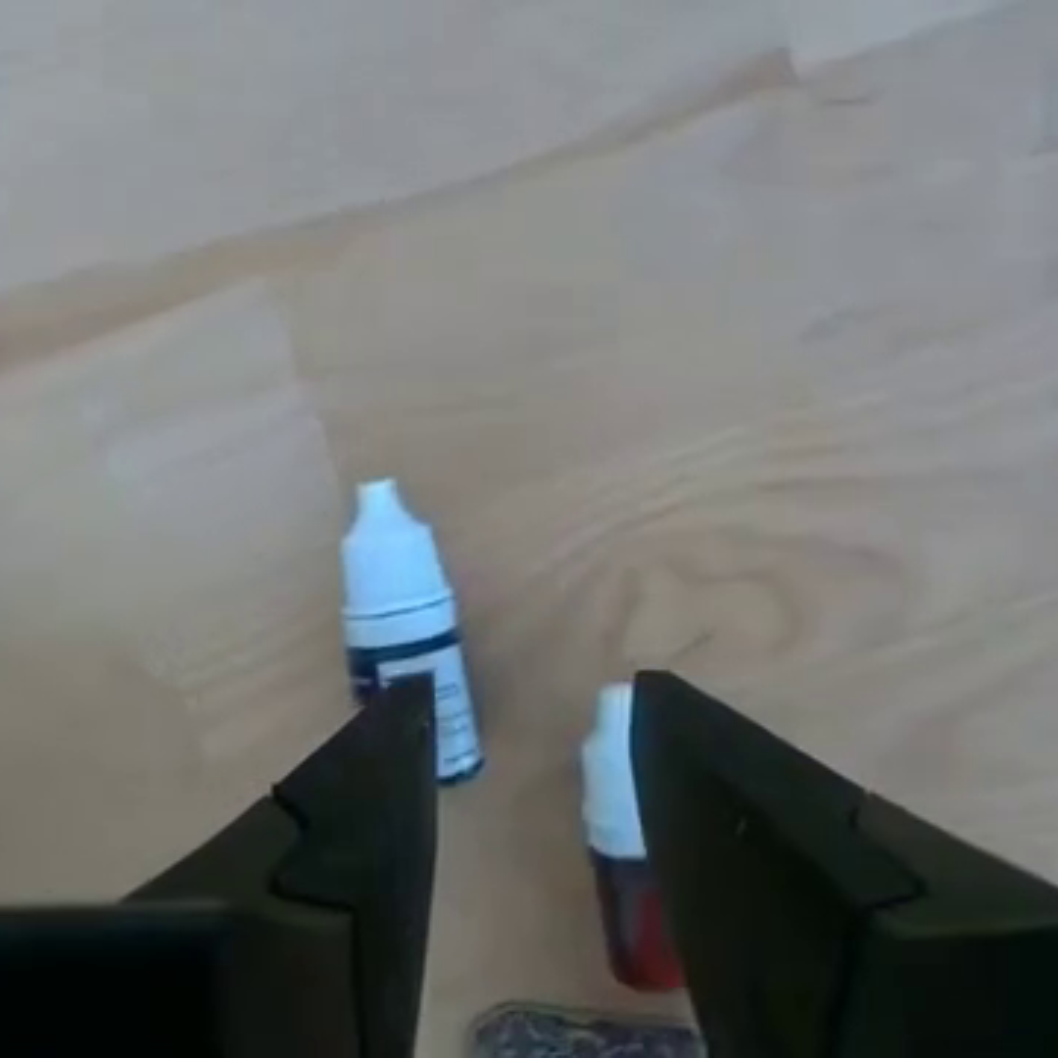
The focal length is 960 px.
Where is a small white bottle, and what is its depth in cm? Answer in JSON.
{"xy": [404, 606], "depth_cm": 15.4}
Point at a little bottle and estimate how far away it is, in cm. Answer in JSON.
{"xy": [645, 959], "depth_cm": 16.2}
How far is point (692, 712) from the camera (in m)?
0.094
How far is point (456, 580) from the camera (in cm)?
16.5
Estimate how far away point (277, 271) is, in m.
0.160
